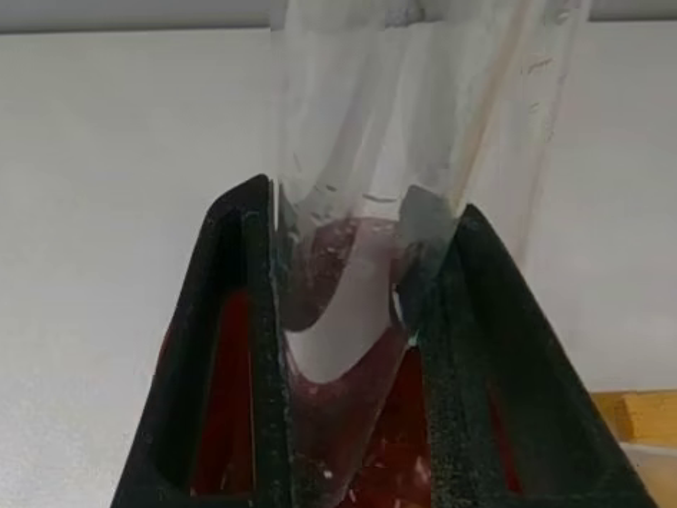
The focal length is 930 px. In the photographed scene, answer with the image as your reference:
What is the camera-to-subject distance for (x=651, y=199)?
12.59 inches

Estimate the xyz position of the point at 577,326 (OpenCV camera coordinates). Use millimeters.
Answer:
(73, 22, 292)

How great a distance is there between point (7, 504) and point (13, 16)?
18.0cm

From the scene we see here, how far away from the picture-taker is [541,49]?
341 mm

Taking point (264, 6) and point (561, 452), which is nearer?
point (561, 452)

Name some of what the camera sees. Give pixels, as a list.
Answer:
- empty clear test tube (421,22)

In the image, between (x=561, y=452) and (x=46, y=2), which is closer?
(x=561, y=452)

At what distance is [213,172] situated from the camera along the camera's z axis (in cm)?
31.1

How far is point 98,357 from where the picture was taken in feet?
0.900

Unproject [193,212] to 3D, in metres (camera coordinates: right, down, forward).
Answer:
(-0.048, -0.014, 0.302)

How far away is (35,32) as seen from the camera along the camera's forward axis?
33.9 centimetres

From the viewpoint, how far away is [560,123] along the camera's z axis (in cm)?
33.2

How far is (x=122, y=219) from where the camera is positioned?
29.9cm

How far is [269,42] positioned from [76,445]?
165mm

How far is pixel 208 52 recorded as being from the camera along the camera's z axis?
0.339m

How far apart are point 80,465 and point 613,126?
0.214 meters

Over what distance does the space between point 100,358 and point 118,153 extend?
0.251ft
